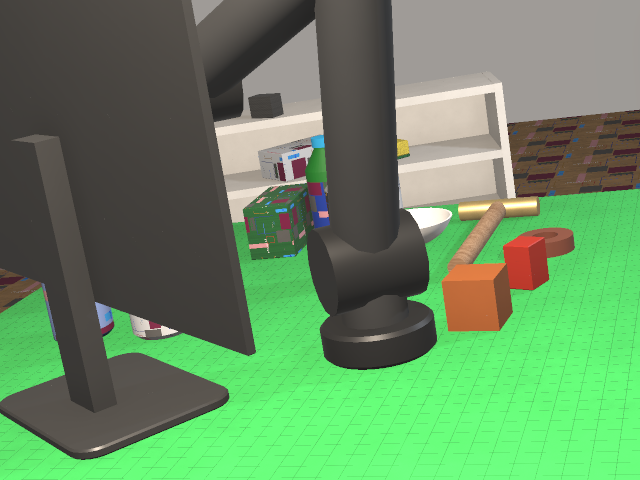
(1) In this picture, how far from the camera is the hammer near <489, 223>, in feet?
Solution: 5.1ft.
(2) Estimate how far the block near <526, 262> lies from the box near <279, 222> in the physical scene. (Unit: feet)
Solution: 1.4ft.
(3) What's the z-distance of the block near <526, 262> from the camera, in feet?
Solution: 4.3ft.
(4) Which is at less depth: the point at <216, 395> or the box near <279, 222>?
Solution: The point at <216, 395>.
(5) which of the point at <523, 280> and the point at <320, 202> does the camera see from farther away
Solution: The point at <320, 202>.
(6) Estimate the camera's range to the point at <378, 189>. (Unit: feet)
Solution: 3.7ft.
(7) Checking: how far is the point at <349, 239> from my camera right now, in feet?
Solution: 3.8ft.
